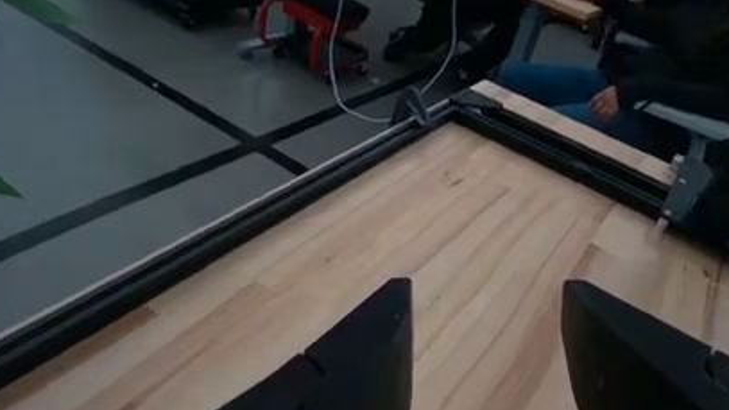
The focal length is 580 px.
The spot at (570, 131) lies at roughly 836 mm from the camera.
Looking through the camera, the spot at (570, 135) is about 823 mm away.
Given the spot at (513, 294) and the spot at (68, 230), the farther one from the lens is the spot at (68, 230).
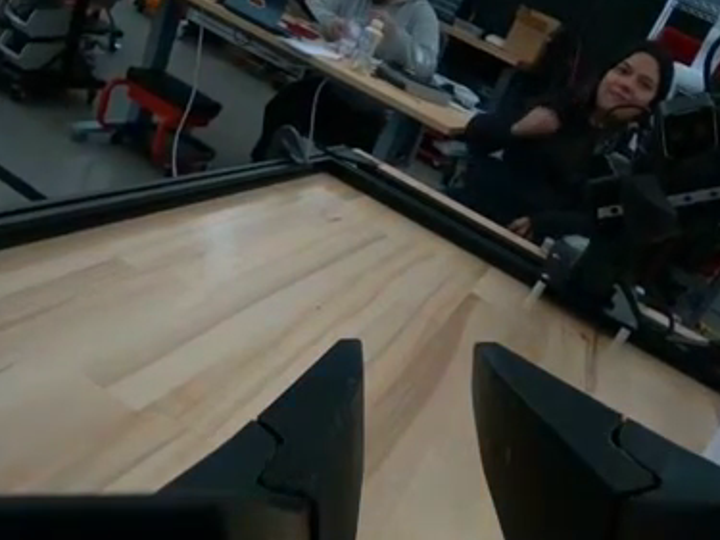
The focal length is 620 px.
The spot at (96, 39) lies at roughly 3327 mm from the camera.
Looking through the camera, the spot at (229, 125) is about 3339 mm away.
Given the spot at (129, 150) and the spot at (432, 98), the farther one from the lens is the spot at (129, 150).
